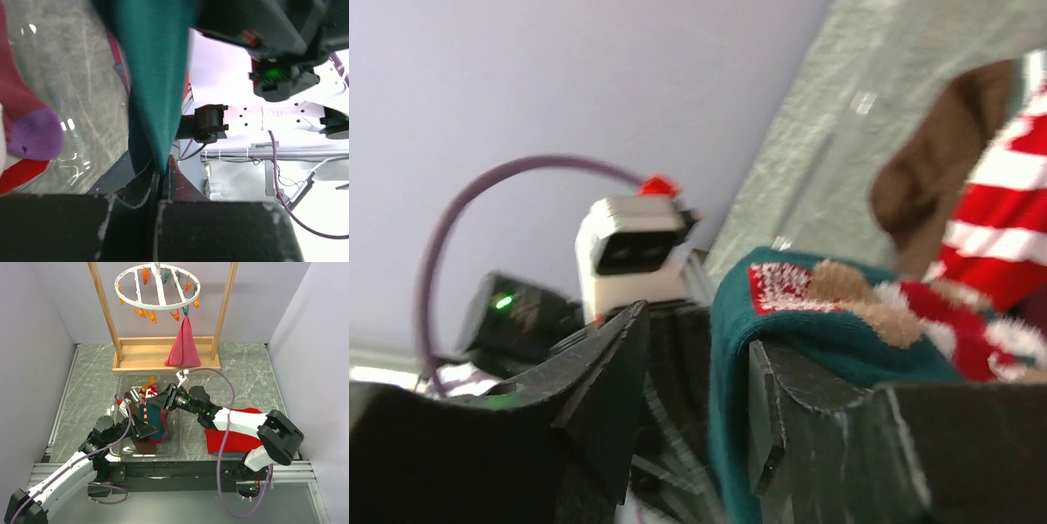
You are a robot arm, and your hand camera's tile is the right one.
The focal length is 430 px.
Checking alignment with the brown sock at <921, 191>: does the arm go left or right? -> right
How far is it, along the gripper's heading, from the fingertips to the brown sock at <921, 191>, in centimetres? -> 15.1
